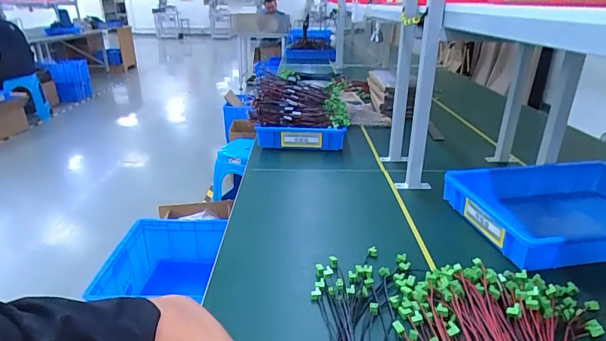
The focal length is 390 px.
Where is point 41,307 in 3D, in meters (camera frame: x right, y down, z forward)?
(-0.197, 0.103, 0.292)

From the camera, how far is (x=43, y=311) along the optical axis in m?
0.29

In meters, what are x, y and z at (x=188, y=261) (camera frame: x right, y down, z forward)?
(-0.383, 0.302, 1.292)

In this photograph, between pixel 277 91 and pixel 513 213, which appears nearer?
pixel 513 213

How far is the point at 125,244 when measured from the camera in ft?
3.85

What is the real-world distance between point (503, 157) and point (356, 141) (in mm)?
469

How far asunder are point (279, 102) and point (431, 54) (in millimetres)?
462

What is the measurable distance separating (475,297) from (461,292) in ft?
0.07

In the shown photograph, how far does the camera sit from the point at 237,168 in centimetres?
171.1

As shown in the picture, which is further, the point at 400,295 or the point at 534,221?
the point at 534,221

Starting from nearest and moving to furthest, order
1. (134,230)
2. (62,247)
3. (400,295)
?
1. (400,295)
2. (134,230)
3. (62,247)

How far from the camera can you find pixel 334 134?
1201 mm

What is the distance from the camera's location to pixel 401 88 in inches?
47.71

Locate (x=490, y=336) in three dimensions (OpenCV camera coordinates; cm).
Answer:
(24.8, 21.9, 51.2)

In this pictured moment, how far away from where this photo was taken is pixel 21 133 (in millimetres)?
2391

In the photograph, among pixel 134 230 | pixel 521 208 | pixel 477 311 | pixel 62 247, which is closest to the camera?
pixel 477 311

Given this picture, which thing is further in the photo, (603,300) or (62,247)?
(62,247)

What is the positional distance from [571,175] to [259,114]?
0.85 meters

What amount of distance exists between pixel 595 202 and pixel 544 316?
20.84 inches

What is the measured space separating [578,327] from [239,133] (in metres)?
1.82

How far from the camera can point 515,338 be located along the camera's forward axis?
51.0 centimetres

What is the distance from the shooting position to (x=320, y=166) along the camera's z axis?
107.5cm

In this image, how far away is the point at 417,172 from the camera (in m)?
1.01
